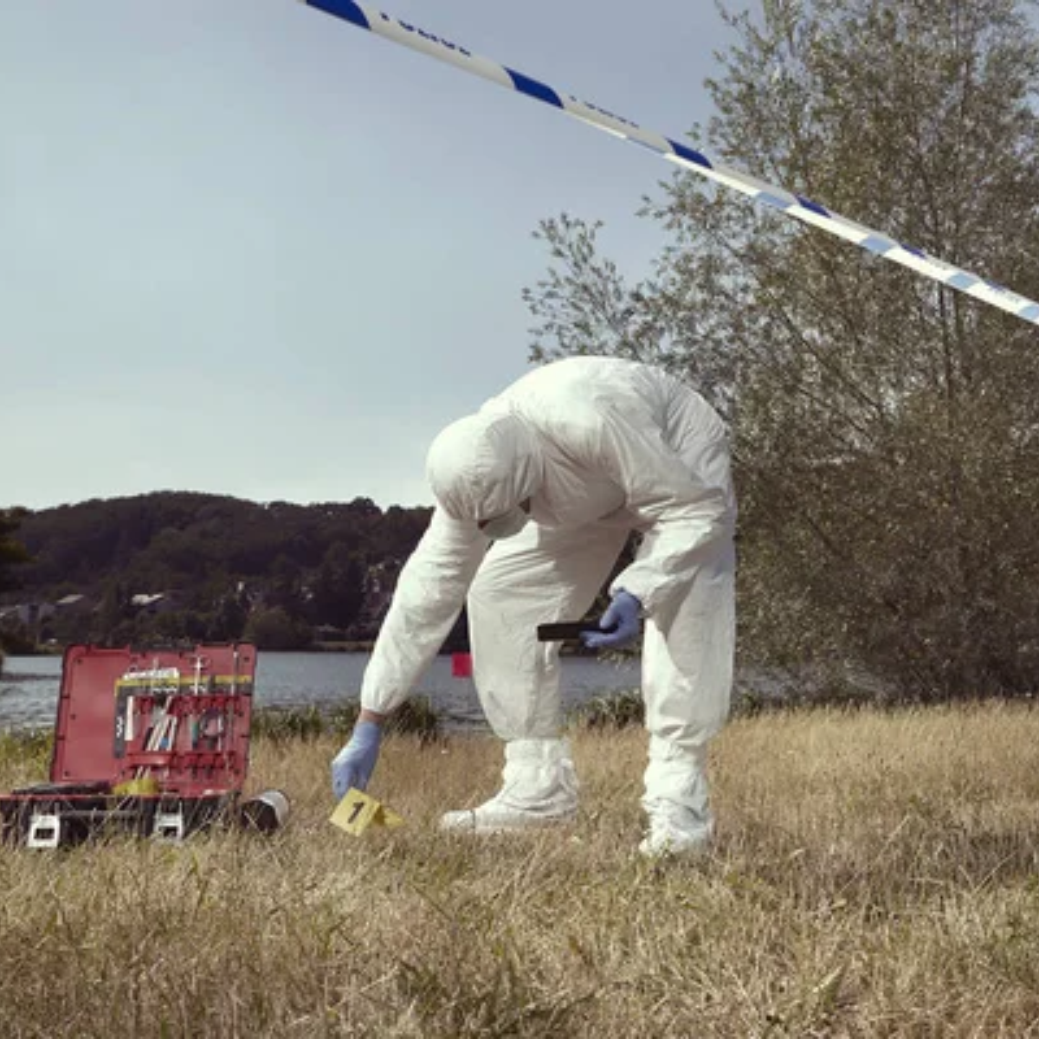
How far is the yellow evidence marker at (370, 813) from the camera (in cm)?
434.4
